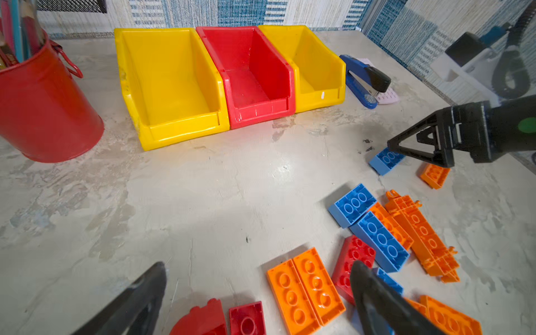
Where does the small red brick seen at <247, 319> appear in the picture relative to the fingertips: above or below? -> The small red brick seen at <247, 319> appears below the fingertips in the picture.
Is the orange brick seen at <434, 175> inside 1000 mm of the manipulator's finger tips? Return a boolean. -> true
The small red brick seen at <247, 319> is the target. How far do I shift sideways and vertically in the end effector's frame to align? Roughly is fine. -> To line the gripper up with the small red brick seen at <247, 319> in its own frame, it should move 8 mm left and 117 mm down.
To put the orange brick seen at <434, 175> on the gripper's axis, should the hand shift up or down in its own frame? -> For pointing at the orange brick seen at <434, 175>, the required vertical shift in the gripper frame is down.
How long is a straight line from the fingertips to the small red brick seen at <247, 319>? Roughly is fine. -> The gap from the gripper tips to the small red brick seen at <247, 319> is around 122 mm.
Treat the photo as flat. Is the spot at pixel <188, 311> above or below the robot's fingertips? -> The spot at pixel <188, 311> appears below the robot's fingertips in the photo.
